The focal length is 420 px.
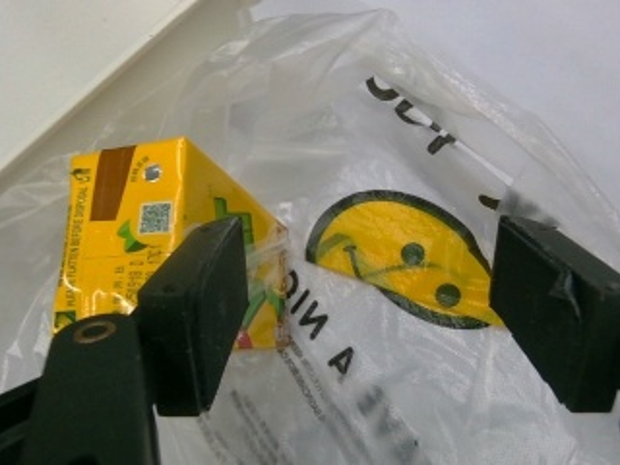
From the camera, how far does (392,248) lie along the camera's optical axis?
0.214 metres

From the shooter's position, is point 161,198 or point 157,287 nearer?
point 157,287

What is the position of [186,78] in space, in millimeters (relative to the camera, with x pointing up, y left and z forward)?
(73, 58, 206)

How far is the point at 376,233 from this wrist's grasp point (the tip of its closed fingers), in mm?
108

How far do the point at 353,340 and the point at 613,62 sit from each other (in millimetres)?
203

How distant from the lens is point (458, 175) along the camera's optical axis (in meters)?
0.206

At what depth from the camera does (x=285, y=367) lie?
211 millimetres

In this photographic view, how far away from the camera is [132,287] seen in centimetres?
12.1

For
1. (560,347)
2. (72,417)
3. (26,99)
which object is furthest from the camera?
(26,99)

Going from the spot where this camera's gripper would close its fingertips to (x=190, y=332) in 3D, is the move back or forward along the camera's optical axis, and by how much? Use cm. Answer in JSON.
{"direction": "back", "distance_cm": 4.1}

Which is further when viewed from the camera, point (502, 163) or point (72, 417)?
point (502, 163)

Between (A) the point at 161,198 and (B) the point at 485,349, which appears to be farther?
(B) the point at 485,349

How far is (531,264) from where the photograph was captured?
0.084 meters

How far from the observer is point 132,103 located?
0.644 feet

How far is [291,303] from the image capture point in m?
0.219

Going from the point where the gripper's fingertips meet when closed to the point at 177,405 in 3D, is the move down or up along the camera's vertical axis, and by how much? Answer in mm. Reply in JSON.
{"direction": "down", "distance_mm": 23}

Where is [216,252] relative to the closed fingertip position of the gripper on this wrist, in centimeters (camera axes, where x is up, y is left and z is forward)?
(0.2, 3.7, -2.6)

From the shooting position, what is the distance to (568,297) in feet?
0.235

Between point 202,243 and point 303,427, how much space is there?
14.5 cm

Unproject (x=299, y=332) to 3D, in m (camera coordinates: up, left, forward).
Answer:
(-0.050, 0.005, 0.215)

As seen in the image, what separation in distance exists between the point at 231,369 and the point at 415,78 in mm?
163

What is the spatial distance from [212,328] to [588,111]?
22.5 cm

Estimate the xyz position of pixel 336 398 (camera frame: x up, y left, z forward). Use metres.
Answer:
(-0.080, -0.013, 0.202)

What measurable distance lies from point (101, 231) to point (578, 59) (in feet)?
0.804

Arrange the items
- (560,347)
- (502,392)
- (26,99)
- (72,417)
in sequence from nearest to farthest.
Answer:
(72,417) → (560,347) → (502,392) → (26,99)

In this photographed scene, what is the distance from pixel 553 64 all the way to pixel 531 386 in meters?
0.170

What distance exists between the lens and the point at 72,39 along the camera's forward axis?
0.989 ft
